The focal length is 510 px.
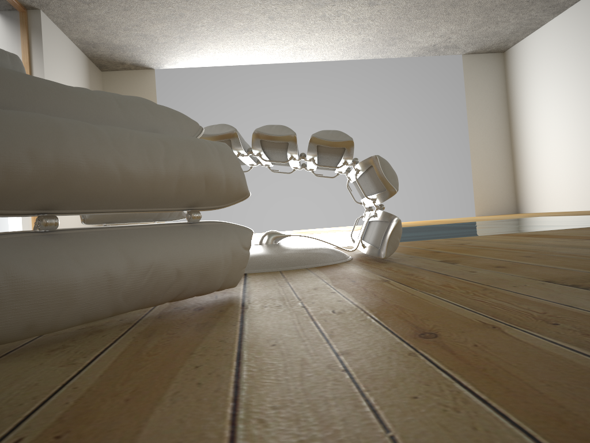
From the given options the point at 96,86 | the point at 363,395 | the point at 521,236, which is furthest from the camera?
the point at 96,86

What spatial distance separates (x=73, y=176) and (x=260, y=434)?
46 cm

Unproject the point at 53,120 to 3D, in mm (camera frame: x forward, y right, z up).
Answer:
(653, -308, 109)

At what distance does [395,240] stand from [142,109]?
0.78 m

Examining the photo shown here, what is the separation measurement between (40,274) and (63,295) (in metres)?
0.04

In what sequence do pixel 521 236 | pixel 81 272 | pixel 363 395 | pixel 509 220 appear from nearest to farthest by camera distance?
pixel 363 395 → pixel 81 272 → pixel 521 236 → pixel 509 220

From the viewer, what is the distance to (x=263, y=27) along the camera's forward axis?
6.07m

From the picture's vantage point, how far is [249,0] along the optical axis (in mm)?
5306

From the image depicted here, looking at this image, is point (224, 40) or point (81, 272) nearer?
point (81, 272)

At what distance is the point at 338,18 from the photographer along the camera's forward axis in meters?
5.96

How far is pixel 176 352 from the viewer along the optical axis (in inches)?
22.2

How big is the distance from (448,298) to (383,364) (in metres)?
0.35

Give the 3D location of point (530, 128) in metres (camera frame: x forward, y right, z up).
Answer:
(7.17, 3.31, 1.08)

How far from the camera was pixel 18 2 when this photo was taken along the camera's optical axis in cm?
493

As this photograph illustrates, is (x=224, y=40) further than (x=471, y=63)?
No

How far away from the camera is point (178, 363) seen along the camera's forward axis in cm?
52

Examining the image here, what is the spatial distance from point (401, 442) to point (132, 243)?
54cm

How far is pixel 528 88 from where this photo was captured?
23.5ft

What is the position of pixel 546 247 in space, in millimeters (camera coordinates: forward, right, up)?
(1524, 750, -124)

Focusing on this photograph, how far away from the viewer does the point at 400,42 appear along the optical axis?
22.9ft

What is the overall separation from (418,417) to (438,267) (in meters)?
0.90

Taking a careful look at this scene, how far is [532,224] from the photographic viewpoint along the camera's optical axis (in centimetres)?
325
